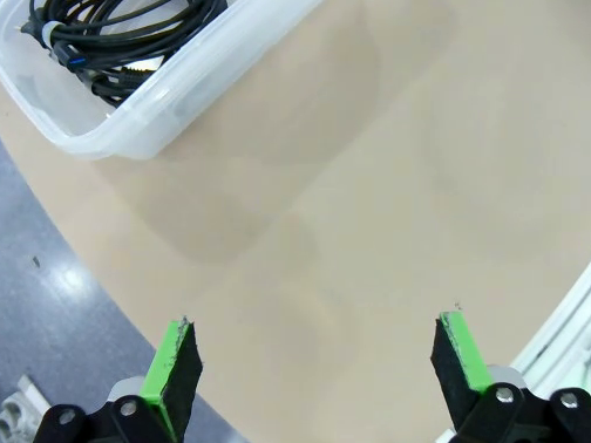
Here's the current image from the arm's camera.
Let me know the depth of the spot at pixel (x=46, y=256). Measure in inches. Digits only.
50.1
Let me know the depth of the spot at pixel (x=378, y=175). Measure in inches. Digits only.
13.4
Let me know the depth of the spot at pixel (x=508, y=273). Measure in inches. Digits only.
12.9
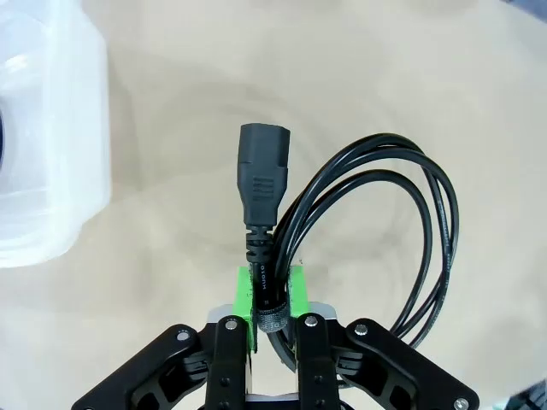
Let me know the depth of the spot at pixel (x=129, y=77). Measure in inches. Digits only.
9.4
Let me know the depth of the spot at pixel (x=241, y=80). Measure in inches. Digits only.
9.7
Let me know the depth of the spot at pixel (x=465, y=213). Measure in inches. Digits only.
11.0
